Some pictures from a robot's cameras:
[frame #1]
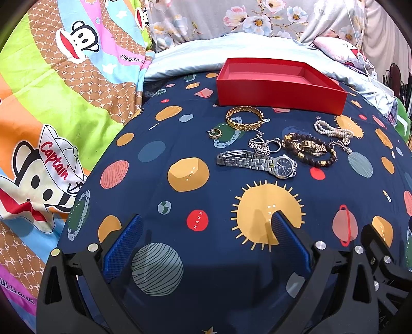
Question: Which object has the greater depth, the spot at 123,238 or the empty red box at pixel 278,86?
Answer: The empty red box at pixel 278,86.

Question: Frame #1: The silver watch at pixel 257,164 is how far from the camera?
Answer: 16.3 cm.

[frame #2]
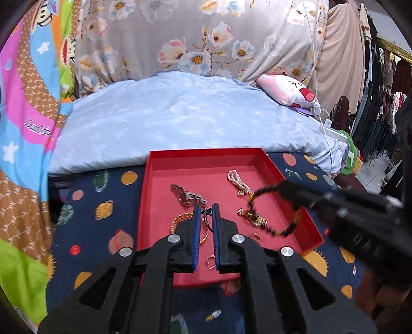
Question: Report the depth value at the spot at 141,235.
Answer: 16.8 cm.

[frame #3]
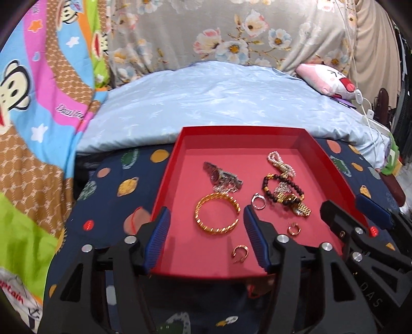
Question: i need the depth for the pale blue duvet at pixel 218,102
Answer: 40.9 cm.

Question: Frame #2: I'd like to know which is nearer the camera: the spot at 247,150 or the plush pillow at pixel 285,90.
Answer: The spot at 247,150.

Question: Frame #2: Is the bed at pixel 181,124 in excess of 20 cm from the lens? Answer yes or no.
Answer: Yes.

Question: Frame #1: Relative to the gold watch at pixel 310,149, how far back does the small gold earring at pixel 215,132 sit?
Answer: 5.6 cm.

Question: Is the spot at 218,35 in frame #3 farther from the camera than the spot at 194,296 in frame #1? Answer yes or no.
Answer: Yes.

